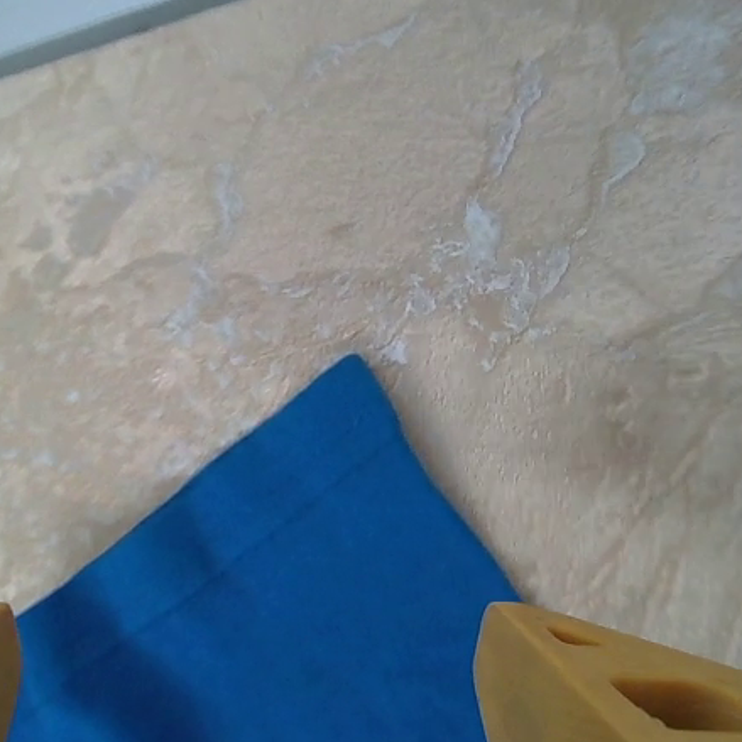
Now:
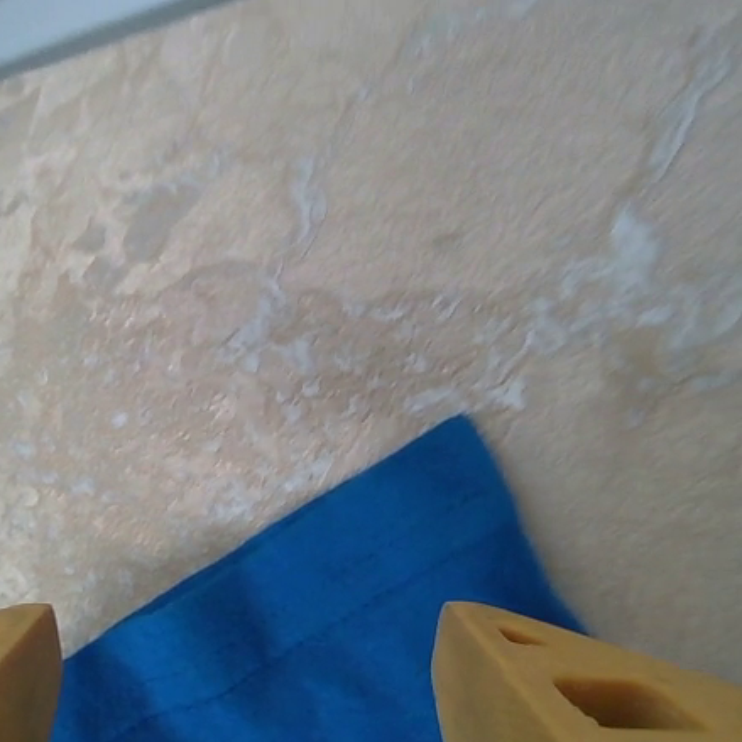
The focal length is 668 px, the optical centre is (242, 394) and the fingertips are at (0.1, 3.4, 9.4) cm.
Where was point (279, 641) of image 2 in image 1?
[222, 557]
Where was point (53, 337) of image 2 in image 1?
[7, 328]
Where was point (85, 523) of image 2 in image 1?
[46, 490]
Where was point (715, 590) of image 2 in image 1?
[550, 491]
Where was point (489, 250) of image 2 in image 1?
[374, 237]
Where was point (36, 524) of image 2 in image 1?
[0, 497]
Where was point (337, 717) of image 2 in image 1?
[275, 613]
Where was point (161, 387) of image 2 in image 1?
[108, 366]
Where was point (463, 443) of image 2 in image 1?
[357, 376]
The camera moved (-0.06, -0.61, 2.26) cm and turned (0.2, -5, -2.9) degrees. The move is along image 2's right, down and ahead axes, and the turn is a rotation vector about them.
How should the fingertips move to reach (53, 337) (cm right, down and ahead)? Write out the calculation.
In image 1: (7, 328)
Lens distortion: small
With the camera's turn undone = (7, 328) rotated by (-0.2, 5, 2.9) degrees = (74, 322)
Disparity in x = 74 − 53 = 21 px
Pixels from centre = 74 − 242 = -168 px
Depth = (focal length × move right − pixels from centre × move ahead) / disparity = (668 × (-0.06) − (-168) × 2.26) / 21 = (-40.08 − (-379.68)) / 21 = 339.6 / 21 = 16.2 cm
Right of the camera = (x − centre x) × depth / focal length = (53 − 242) × 16.2 / 668 = -4.6 cm
Down from the camera = (y − centre y) × depth / focal length = (337 − 394) × 16.2 / 668 = -1.4 cm
From the fingertips = (right, down, depth) − fingertips = (-4.6, -1.4, 16.2) − (0.1, 3.4, 9.4) = (-4.7, -4.8, 6.8) cm
Between the fingers? no
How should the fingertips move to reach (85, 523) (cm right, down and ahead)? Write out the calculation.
In image 1: (46, 490)
Lens distortion: small
With the camera's turn undone = (46, 490) rotated by (-0.2, 5, 2.9) degrees = (103, 482)
Disparity in y = 482 − 523 = -41 px
Pixels from centre = 482 − 394 = 88 px
Depth = (focal length × move down − pixels from centre × move ahead) / disparity = (668 × (-0.61) − 88 × 2.26) / (-41) = (-407.48 − 198.88) / (-41) = -606.36 / (-41) = 14.8 cm
Right of the camera = (x − centre x) × depth / focal length = (85 − 242) × 14.8 / 668 = -3.5 cm
Down from the camera = (y − centre y) × depth / focal length = (523 − 394) × 14.8 / 668 = 2.9 cm
From the fingertips = (right, down, depth) − fingertips = (-3.5, 2.9, 14.8) − (0.1, 3.4, 9.4) = (-3.6, -0.5, 5.4) cm
Between the fingers? no
